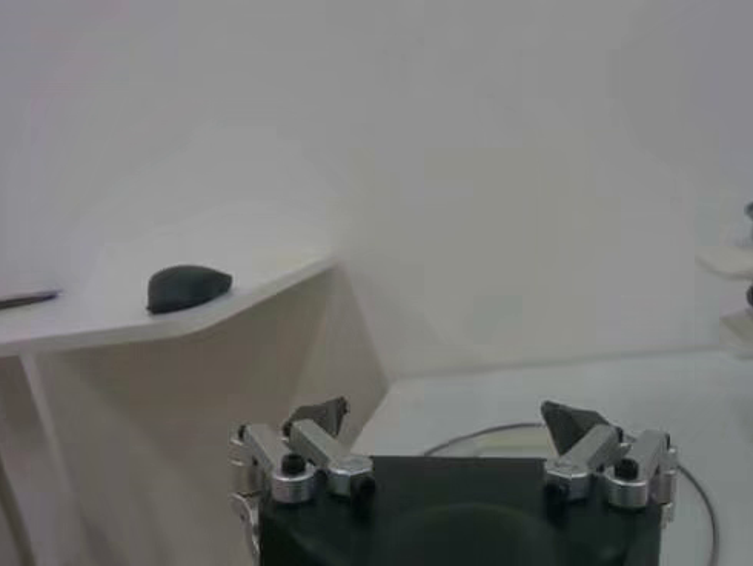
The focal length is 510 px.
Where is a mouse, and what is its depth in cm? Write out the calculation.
Location: (183, 285)
Endpoints: (148, 293), (231, 279)
Apparent size = √((231 - 148)² + (293 - 279)²) = 84 px
Physical size ≈ 9.0 cm
Depth = focal length × physical size / apparent size = 510 × 9.0 / 84 = 54.6 cm
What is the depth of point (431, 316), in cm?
77.2
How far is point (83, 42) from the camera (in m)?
0.784
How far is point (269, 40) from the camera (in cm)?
72.0
